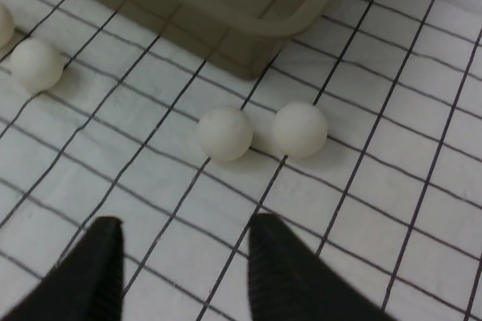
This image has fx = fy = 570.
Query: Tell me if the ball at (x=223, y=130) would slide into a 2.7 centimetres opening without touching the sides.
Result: No
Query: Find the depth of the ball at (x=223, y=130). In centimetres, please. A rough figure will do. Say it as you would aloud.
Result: Thirty-nine centimetres
